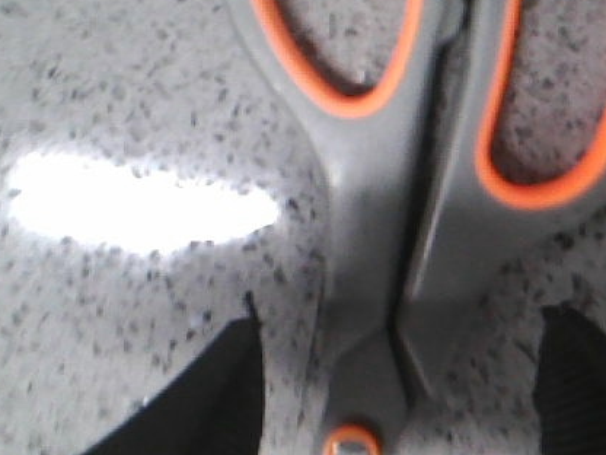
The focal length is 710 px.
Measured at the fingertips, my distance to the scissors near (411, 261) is 2 centimeters.
